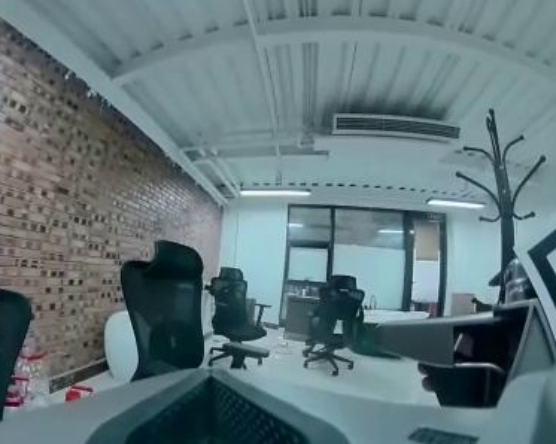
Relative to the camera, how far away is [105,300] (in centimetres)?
212.5

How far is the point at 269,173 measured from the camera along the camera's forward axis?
6.505 metres

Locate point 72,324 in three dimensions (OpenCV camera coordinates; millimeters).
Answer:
(-2118, 1070, 1586)

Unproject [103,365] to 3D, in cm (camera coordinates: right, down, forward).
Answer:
(-212.8, 184.8, 195.2)

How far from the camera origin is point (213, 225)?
6512mm

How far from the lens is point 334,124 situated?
3.483 m

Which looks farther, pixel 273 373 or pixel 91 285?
pixel 273 373

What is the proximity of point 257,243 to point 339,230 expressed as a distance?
108.96 inches

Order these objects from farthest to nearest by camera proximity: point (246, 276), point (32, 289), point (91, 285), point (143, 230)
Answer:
point (246, 276), point (143, 230), point (91, 285), point (32, 289)

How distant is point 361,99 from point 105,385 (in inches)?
210.08

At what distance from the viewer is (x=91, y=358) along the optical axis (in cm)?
178.9

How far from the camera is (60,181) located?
1542mm

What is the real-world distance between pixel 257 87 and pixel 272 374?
443.4cm

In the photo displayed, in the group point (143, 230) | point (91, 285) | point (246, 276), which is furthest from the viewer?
point (246, 276)

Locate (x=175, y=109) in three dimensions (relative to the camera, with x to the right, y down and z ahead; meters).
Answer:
(-1.655, -2.002, 3.468)

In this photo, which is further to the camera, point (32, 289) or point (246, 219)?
point (246, 219)

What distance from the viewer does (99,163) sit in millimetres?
2084

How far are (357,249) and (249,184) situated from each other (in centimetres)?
410.0

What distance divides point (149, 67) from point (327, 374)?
5241 mm

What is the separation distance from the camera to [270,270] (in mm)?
7150

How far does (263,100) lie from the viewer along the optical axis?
11.505ft

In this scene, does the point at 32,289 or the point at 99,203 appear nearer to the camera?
the point at 32,289

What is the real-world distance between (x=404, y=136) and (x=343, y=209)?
14.478ft
